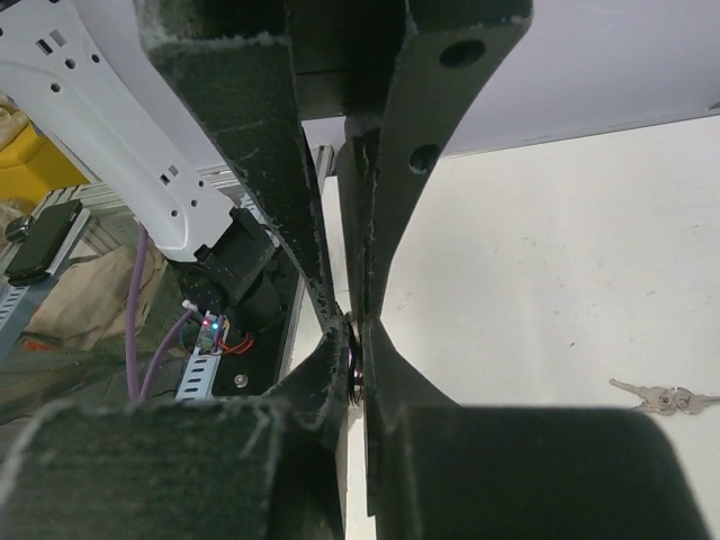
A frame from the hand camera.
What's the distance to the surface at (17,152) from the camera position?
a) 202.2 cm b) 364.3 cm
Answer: a)
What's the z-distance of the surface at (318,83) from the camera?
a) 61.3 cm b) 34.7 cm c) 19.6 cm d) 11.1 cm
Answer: d)
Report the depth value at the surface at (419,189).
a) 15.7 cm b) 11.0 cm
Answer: b)
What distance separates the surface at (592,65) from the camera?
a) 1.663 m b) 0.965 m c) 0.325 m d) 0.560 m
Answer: d)
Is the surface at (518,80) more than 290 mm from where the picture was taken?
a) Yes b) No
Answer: a)
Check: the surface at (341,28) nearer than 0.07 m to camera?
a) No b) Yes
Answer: a)
